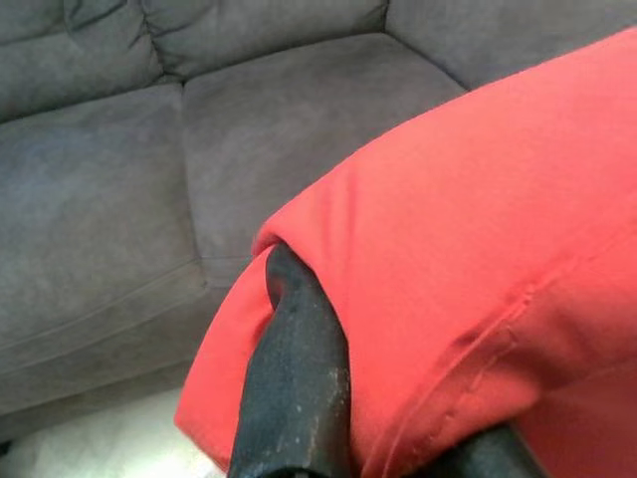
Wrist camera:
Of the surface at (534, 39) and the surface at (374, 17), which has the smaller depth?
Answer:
The surface at (534, 39)
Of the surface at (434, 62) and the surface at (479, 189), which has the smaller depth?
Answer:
The surface at (479, 189)
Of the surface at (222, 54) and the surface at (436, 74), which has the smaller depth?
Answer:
The surface at (436, 74)
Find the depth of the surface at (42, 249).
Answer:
50.4 cm
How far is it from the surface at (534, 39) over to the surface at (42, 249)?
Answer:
70.3 cm
